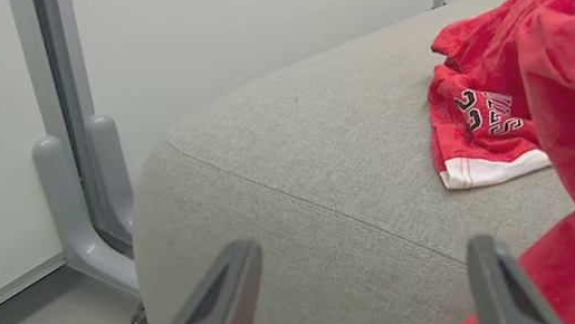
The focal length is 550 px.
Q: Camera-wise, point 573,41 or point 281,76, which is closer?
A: point 573,41
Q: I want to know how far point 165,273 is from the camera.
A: ~502 mm
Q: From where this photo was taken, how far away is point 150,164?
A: ~515 mm
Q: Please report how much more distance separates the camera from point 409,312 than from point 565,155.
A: ~154 mm
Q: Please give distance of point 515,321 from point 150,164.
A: ~470 mm
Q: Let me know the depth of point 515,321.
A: ~69 mm
